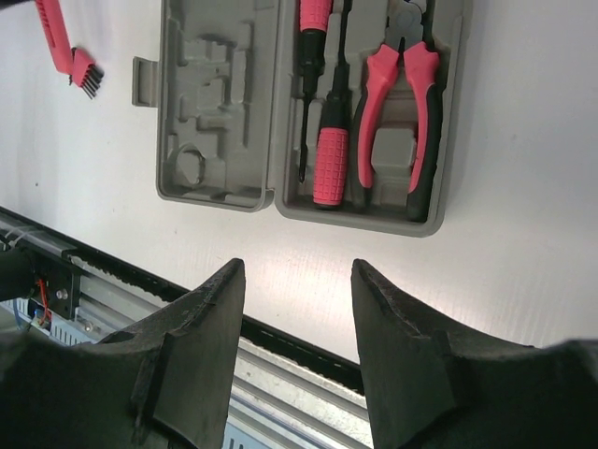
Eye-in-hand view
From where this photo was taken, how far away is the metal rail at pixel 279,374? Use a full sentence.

The picture puts the metal rail at pixel 279,374 at a depth of 317 millimetres.

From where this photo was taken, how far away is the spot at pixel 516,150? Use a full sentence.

The picture puts the spot at pixel 516,150 at a depth of 220 millimetres.

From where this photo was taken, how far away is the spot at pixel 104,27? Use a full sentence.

The picture puts the spot at pixel 104,27 at a depth of 387 millimetres.

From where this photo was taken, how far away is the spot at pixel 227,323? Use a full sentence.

The picture puts the spot at pixel 227,323 at a depth of 108 millimetres.

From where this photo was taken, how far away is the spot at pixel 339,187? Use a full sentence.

The picture puts the spot at pixel 339,187 at a depth of 255 millimetres.

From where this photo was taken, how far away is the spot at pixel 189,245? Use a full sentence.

The picture puts the spot at pixel 189,245 at a depth of 355 millimetres.

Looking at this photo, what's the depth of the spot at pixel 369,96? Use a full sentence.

From where the picture was taken, the spot at pixel 369,96 is about 235 millimetres away.

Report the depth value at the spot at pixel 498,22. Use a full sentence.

In camera coordinates, the spot at pixel 498,22 has a depth of 219 millimetres.

